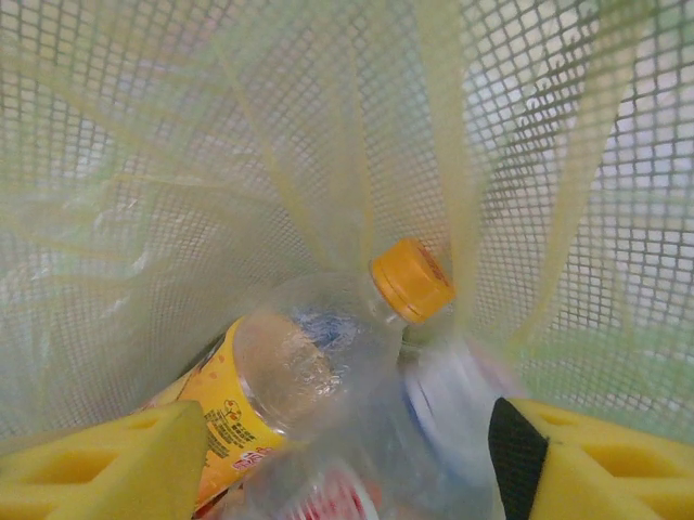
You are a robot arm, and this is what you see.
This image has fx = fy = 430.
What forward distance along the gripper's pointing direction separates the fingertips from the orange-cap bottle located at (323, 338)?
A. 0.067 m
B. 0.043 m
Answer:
A
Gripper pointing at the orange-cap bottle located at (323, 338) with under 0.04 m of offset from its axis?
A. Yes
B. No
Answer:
A
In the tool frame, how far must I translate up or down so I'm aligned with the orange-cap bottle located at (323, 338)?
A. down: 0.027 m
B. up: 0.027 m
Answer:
A
